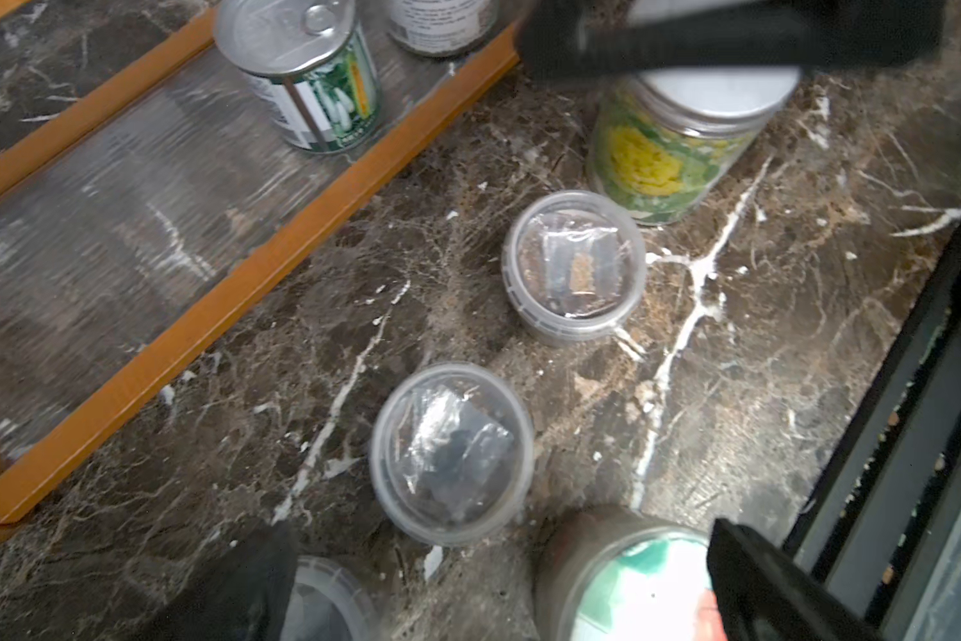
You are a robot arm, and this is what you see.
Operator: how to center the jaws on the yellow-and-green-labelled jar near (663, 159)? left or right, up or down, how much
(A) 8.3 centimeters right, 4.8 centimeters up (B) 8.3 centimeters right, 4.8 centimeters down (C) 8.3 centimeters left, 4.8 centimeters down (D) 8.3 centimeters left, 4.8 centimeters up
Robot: (A) 8.3 centimeters right, 4.8 centimeters up
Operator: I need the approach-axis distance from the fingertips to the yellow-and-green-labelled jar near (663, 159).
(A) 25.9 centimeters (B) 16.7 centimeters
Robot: (B) 16.7 centimeters
